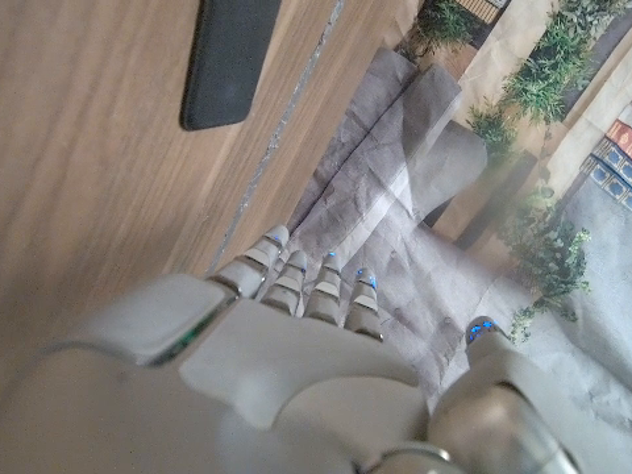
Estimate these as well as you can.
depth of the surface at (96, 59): 4.6in
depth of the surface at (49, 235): 5.3in
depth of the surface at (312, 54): 11.0in
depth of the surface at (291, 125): 12.7in
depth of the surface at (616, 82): 17.8in
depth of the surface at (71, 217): 5.5in
